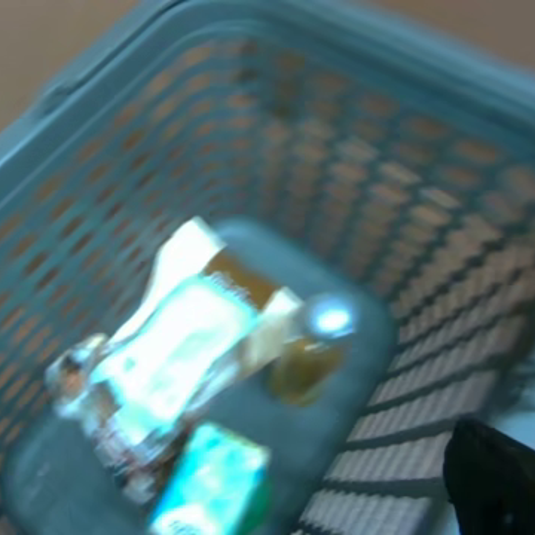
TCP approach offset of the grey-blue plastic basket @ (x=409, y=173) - 266 millimetres
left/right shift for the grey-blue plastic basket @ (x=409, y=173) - right 141 millimetres
